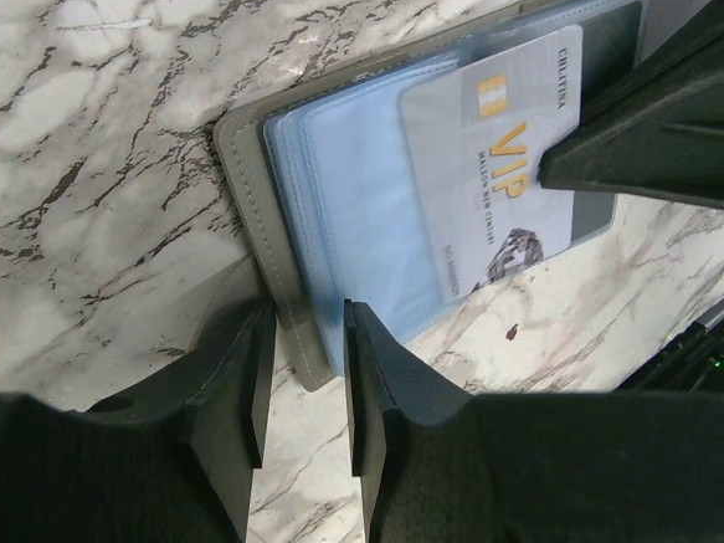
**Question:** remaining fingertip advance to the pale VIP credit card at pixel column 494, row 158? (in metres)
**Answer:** about 0.039 meters

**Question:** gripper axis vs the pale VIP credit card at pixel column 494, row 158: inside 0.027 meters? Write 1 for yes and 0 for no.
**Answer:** 0

